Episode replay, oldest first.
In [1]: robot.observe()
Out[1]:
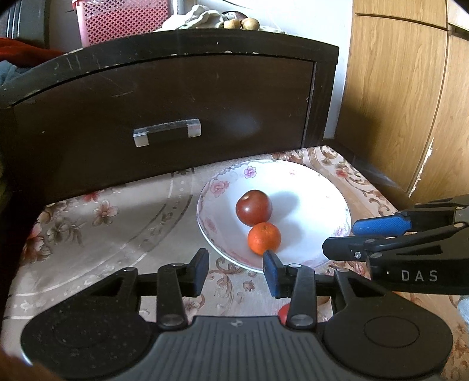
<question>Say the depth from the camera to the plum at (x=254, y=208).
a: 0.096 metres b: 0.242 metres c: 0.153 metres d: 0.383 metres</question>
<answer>b: 0.242 metres</answer>
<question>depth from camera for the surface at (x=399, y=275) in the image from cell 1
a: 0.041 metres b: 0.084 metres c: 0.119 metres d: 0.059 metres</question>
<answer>b: 0.084 metres</answer>
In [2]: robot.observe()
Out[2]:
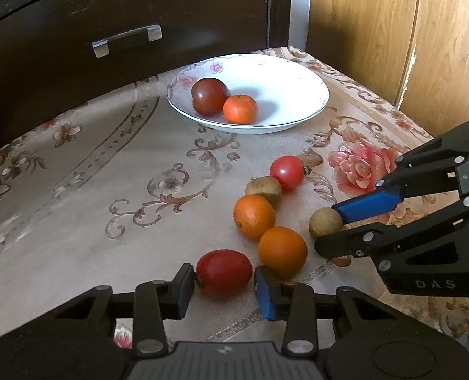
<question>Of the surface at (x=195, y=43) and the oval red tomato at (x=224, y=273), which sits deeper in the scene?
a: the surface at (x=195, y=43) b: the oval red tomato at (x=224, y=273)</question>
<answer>a: the surface at (x=195, y=43)</answer>
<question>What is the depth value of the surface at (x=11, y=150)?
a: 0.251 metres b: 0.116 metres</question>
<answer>a: 0.251 metres</answer>
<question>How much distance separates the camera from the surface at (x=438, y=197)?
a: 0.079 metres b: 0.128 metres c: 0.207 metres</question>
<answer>c: 0.207 metres</answer>
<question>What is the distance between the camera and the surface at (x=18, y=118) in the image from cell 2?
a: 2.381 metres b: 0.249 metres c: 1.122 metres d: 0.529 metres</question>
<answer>b: 0.249 metres</answer>
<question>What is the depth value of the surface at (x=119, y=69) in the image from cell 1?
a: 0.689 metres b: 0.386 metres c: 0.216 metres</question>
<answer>c: 0.216 metres</answer>
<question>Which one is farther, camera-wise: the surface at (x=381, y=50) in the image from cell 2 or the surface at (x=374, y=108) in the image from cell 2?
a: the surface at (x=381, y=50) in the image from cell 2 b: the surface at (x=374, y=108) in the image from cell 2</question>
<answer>a: the surface at (x=381, y=50) in the image from cell 2</answer>
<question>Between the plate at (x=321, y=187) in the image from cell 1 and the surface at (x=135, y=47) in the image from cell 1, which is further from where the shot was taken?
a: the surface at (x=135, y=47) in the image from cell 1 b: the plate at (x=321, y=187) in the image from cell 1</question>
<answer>b: the plate at (x=321, y=187) in the image from cell 1</answer>
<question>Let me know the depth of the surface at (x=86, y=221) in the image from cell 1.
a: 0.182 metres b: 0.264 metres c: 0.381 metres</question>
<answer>b: 0.264 metres</answer>
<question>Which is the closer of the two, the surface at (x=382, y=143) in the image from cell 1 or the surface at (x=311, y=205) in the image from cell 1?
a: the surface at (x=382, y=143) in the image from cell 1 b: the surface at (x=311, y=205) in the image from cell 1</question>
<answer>b: the surface at (x=311, y=205) in the image from cell 1</answer>
